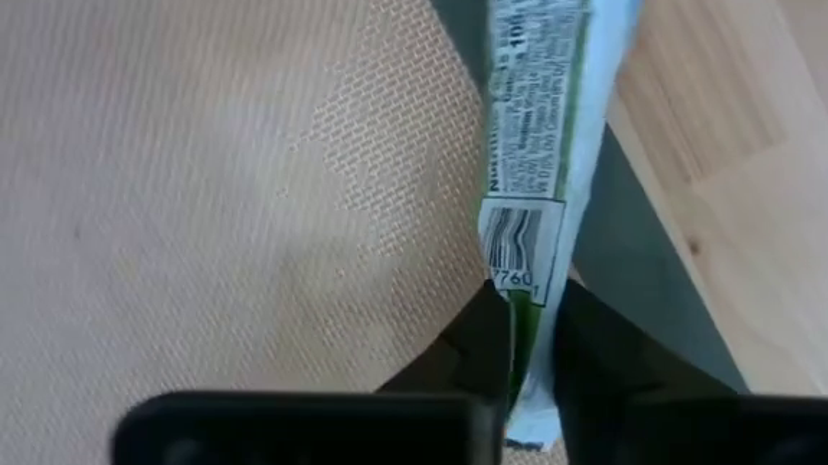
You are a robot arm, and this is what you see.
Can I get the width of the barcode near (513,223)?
0.010 m.

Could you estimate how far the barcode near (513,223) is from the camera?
0.094 m.

